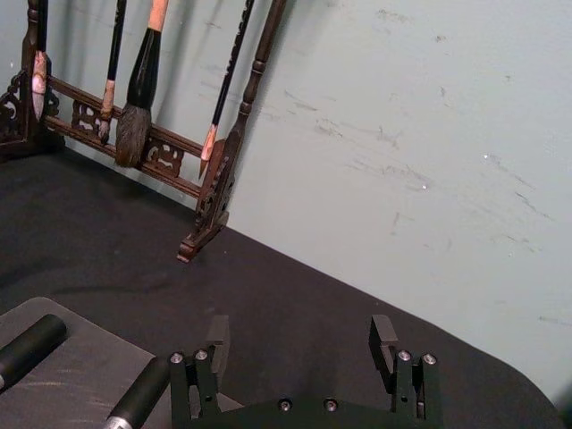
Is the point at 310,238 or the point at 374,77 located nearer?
the point at 374,77

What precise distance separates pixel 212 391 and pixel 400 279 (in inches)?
12.92

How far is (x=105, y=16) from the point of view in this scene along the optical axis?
16.08 inches

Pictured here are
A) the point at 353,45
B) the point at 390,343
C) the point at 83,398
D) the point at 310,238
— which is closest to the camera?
the point at 390,343

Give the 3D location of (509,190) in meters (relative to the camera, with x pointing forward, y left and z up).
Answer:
(0.343, -0.222, 0.024)

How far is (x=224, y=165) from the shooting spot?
1.172ft

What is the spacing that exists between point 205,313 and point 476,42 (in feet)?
1.12

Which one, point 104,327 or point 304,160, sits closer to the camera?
point 104,327

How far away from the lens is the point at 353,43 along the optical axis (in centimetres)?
33.8

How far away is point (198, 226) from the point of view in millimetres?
367

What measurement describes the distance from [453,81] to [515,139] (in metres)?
0.08

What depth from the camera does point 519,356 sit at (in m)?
0.40

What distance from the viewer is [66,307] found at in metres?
0.27

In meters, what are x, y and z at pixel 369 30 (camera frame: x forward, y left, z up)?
(0.330, -0.081, 0.174)

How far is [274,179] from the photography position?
16.23 inches

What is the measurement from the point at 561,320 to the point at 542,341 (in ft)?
0.11

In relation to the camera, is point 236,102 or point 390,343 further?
point 236,102

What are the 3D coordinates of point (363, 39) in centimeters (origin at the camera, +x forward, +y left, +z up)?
(33.4, -7.6, 16.7)

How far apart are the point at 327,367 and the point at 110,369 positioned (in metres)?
0.17

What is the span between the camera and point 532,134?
321 mm

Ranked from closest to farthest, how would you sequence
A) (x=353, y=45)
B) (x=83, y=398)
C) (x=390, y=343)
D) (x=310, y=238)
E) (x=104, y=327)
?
(x=390, y=343) < (x=83, y=398) < (x=104, y=327) < (x=353, y=45) < (x=310, y=238)

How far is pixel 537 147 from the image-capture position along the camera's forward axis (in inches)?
12.73

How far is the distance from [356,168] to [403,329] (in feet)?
0.61
